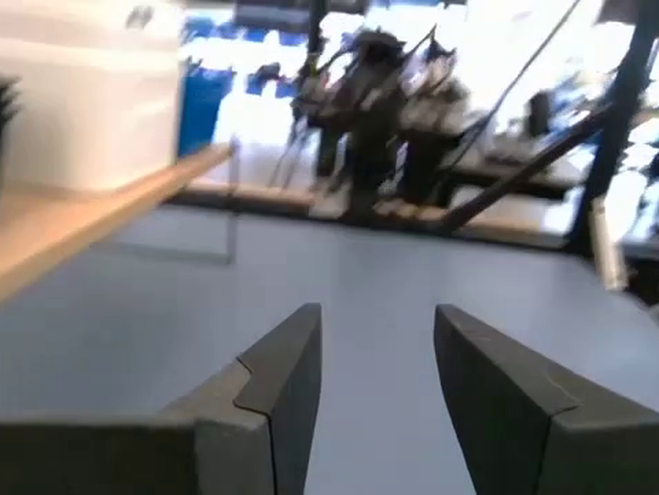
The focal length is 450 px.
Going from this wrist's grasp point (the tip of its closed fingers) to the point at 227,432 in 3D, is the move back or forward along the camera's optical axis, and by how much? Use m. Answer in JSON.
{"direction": "back", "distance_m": 0.061}

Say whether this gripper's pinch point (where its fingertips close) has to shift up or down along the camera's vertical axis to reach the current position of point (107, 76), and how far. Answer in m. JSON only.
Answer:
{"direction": "up", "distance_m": 0.121}

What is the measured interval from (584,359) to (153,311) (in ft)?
1.43

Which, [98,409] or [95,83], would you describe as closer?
[95,83]

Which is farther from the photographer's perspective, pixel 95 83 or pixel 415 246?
pixel 415 246

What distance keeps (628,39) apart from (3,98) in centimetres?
80.3

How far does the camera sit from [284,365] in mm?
75

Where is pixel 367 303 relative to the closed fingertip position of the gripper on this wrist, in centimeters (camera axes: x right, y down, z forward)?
(3.2, 4.3, 39.7)

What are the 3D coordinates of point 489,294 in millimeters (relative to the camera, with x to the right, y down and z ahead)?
(203, 60, 560)

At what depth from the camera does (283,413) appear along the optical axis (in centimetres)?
6.8

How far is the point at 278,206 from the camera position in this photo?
775 mm

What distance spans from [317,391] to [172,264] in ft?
1.57

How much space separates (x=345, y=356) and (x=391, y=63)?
35.6 cm

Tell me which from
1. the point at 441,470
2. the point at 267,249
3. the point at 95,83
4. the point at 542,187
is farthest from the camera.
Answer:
the point at 542,187

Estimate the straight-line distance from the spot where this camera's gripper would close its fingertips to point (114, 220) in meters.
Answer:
0.22

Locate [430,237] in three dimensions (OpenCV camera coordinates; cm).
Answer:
(17.0, -1.7, 75.0)

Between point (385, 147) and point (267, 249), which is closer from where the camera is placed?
point (267, 249)

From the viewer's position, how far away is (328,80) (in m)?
0.54

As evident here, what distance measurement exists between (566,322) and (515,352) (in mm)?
506

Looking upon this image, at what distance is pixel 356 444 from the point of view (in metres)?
0.31

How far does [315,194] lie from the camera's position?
0.82m

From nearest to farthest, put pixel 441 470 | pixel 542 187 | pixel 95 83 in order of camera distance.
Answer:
pixel 95 83 < pixel 441 470 < pixel 542 187

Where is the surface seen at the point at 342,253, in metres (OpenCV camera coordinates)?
(0.019, 0.009, 0.636)

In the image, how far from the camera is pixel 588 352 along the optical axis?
0.46 meters

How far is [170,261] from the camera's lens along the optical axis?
549mm

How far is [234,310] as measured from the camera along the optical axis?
0.46 meters

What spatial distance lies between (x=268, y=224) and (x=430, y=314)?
1.054ft
